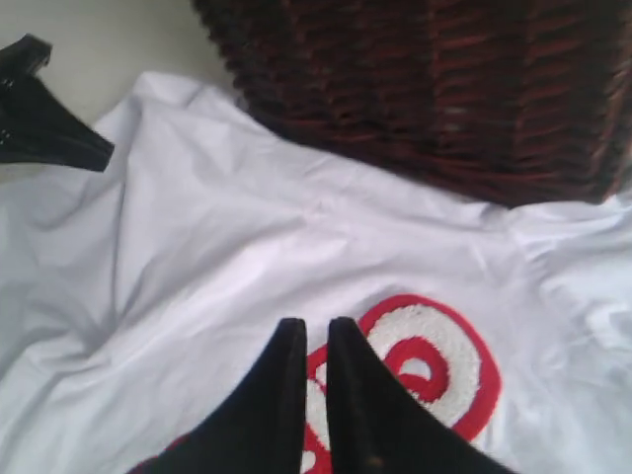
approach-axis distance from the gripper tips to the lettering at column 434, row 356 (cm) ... 13.3
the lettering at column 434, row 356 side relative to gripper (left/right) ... right
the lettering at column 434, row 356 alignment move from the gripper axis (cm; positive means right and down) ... [6.9, 9.7]
